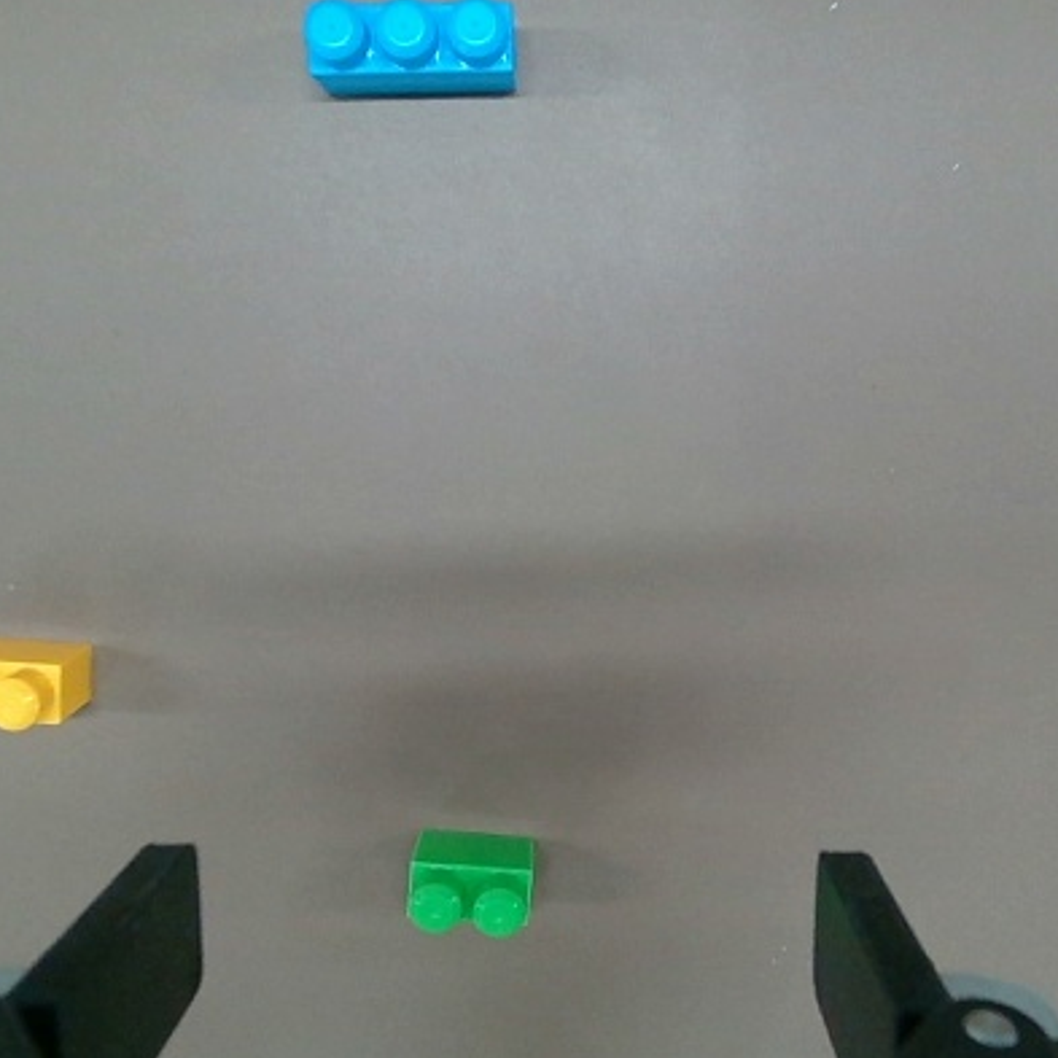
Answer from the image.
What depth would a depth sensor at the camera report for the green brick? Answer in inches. 20.8 inches
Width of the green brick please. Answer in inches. 2.5 inches
